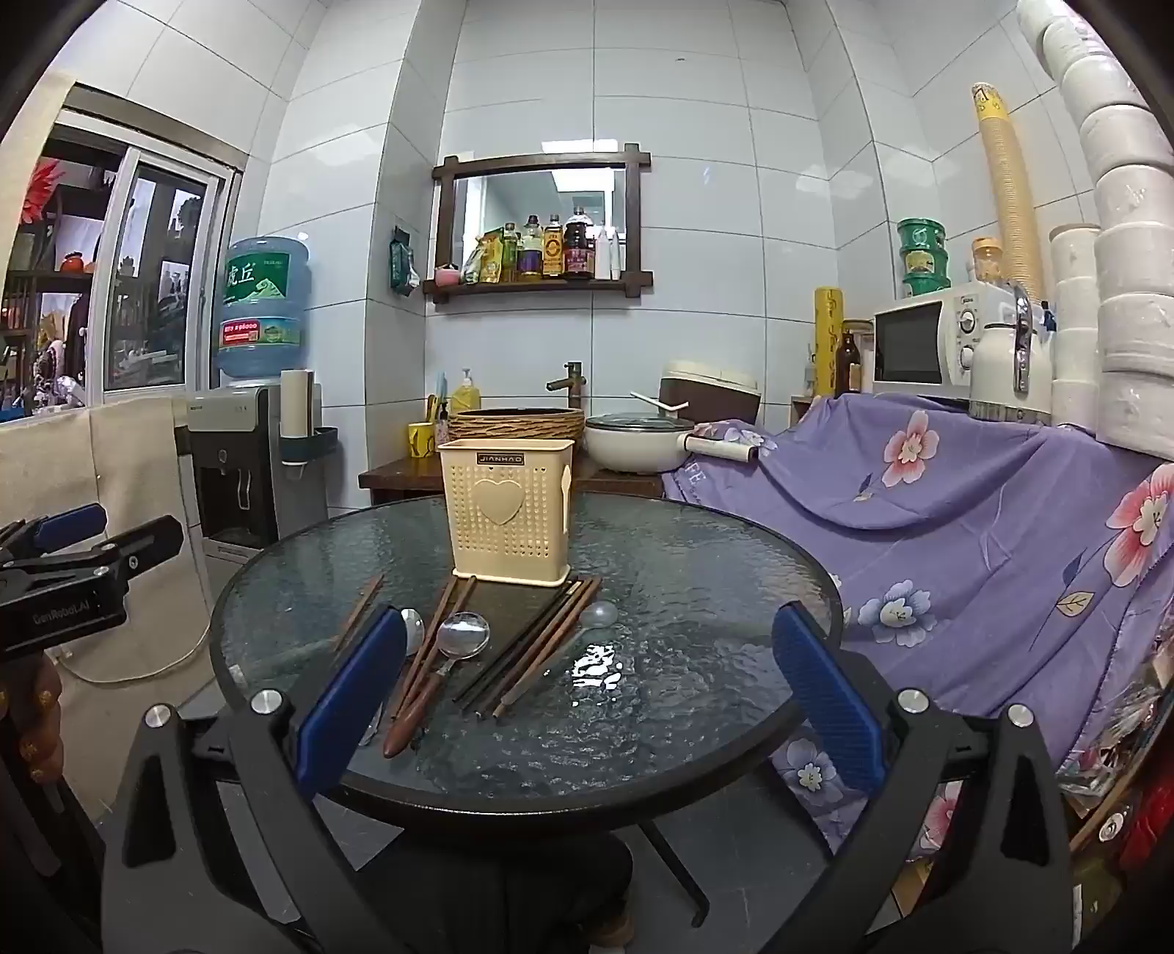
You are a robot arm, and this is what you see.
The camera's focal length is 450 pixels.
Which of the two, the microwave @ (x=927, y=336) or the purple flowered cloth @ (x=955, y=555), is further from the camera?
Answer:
The microwave is more distant.
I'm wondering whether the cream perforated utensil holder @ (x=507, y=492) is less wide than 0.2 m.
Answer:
yes
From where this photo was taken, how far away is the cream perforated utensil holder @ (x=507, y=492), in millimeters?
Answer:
It's about 479 mm away.
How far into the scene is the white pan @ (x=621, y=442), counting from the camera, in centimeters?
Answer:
It's roughly 107.5 cm from the lens.
